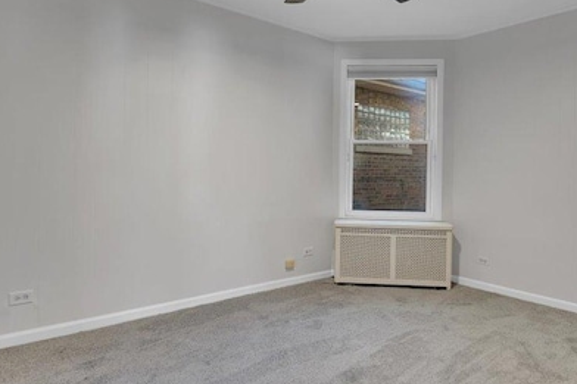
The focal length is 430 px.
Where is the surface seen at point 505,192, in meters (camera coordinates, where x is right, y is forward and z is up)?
(2.03, 3.90, 0.00)

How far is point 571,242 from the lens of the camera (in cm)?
342

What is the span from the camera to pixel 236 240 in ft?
12.6

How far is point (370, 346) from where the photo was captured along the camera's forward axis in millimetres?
2791

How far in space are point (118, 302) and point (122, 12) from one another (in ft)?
6.84

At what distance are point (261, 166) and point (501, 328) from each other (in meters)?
2.33

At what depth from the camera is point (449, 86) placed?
426 cm

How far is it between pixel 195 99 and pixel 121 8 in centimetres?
83

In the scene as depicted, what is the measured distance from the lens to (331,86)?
4.44 meters

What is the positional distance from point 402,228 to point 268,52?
2.09 meters

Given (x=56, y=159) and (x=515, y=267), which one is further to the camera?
(x=515, y=267)

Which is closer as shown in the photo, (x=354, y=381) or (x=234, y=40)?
(x=354, y=381)

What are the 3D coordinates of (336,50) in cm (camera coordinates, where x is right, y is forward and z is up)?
(51, 445, 149)

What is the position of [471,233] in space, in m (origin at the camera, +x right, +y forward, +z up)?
(1.81, 4.18, -0.40)

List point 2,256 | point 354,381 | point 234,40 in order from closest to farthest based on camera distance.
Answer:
point 354,381 < point 2,256 < point 234,40

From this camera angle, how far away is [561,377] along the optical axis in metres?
2.34

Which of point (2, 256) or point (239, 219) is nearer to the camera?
point (2, 256)

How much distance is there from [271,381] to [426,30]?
3.40 meters

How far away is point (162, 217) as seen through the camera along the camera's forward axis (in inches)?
135

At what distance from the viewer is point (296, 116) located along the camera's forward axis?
13.8 feet

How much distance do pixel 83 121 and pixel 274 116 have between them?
164 cm

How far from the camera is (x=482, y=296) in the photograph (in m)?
3.84

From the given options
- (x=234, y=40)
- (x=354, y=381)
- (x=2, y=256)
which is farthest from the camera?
(x=234, y=40)
